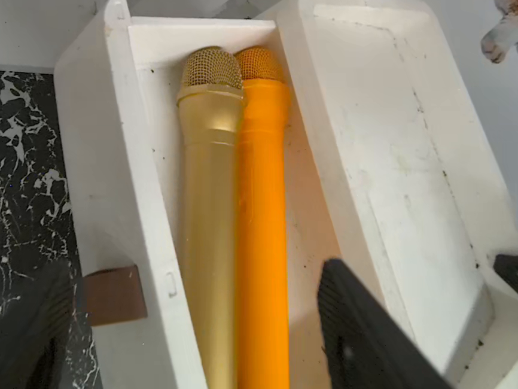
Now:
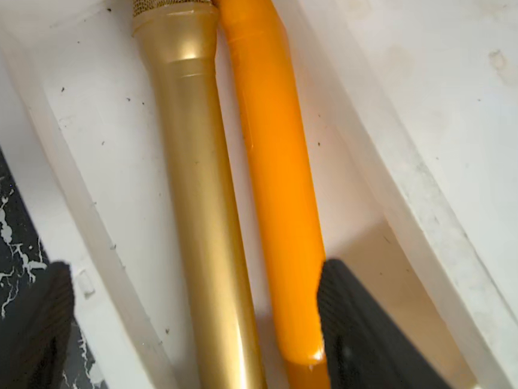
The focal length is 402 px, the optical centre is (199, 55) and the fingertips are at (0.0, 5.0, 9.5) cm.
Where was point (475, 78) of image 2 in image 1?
[398, 208]
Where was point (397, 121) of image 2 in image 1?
[373, 217]
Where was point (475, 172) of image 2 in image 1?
[400, 270]
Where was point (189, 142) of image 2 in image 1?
[213, 199]
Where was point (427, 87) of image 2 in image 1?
[380, 204]
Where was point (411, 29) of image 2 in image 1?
[372, 163]
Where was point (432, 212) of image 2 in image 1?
[389, 286]
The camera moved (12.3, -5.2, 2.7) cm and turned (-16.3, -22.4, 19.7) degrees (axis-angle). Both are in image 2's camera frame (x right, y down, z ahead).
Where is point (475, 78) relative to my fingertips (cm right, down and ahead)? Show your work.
Match in image 1: (398, 208)
Lens distortion: small
With the camera's turn undone = (398, 208) rotated by (16.3, 22.4, -19.7) degrees = (674, -10)
Parallax in x = 674 − 475 = 199 px
Pixels from centre = 674 − 199 = 475 px
Depth = (focal length × move right − pixels from centre × move ahead) / parallax = (402 × 12.3 − 475 × 2.7) / 199 = (4944.6 − 1282.5) / 199 = 3662.1 / 199 = 18.4 cm
Right of the camera = (x − centre x) × depth / focal length = (475 − 199) × 18.4 / 402 = 12.6 cm
Down from the camera = (y − centre y) × depth / focal length = (78 − 55) × 18.4 / 402 = 1.1 cm
Offset = (right, down, depth) − fingertips = (12.6, 1.1, 18.4) − (0.0, 5.0, 9.5) = (12.6, -3.9, 8.9) cm
Between the fingers? no
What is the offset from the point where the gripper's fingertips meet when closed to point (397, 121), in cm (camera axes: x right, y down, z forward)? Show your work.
Match in image 1: (373, 217)
Lens distortion: small
With the camera's turn undone = (373, 217) rotated by (16.3, 22.4, -19.7) degrees = (632, 11)
Parallax in x = 632 − 397 = 235 px
Pixels from centre = 632 − 199 = 433 px
Depth = (focal length × move right − pixels from centre × move ahead) / parallax = (402 × 12.3 − 433 × 2.7) / 235 = (4944.6 − 1169.1) / 235 = 3775.5 / 235 = 16.1 cm
Right of the camera = (x − centre x) × depth / focal length = (397 − 199) × 16.1 / 402 = 7.9 cm
Down from the camera = (y − centre y) × depth / focal length = (121 − 55) × 16.1 / 402 = 2.6 cm
Offset = (right, down, depth) − fingertips = (7.9, 2.6, 16.1) − (0.0, 5.0, 9.5) = (7.9, -2.4, 6.6) cm
Between the fingers? no
